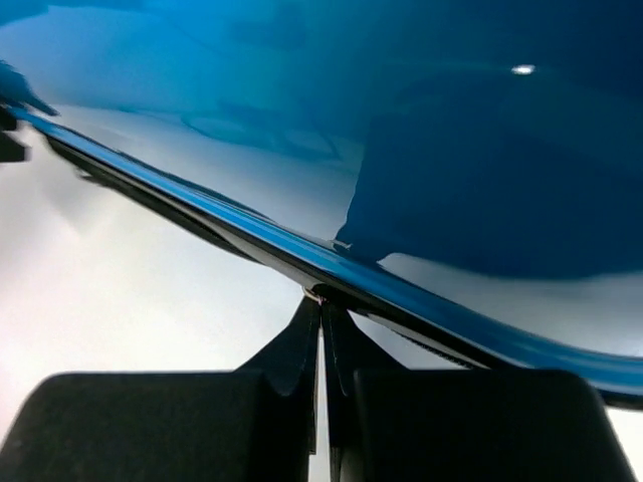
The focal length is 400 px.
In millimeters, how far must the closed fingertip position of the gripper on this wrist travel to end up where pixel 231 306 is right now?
163

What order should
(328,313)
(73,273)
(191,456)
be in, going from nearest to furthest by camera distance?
(191,456) < (328,313) < (73,273)

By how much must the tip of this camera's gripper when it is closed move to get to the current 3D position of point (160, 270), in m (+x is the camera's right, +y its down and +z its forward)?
(-0.140, -0.002, 0.187)

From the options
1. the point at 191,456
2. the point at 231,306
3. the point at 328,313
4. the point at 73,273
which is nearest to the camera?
the point at 191,456

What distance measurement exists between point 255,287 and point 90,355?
6.64 inches

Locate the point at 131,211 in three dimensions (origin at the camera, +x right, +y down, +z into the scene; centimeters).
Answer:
(-18.9, -3.6, 37.7)

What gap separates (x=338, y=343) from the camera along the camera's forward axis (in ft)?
0.31

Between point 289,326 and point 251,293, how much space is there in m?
0.19

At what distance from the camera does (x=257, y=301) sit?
28.7cm

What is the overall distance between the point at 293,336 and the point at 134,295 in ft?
0.94

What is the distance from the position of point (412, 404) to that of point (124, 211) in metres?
0.41

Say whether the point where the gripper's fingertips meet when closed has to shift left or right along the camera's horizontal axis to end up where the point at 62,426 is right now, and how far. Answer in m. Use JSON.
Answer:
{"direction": "left", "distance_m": 0.018}

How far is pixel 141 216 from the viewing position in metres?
0.37

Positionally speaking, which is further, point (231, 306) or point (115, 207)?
point (115, 207)

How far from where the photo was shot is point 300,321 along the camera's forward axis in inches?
4.40

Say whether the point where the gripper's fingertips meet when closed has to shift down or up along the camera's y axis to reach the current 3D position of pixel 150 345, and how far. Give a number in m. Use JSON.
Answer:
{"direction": "down", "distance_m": 0.057}

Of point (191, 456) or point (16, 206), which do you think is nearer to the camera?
point (191, 456)

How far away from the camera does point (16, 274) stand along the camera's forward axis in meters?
0.42

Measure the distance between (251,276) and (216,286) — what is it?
0.03 meters

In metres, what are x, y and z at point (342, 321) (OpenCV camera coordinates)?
(0.004, 0.021, 0.111)

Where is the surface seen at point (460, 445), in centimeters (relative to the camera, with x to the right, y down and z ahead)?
(1.0, 1.5, 2.9)

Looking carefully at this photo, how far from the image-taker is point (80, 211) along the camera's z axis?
0.41m

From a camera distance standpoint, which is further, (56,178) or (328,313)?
(56,178)

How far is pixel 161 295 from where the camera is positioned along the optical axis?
12.84 inches

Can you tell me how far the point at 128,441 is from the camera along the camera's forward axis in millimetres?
30

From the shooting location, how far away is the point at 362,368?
8.0cm

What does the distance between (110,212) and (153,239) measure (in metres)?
0.08
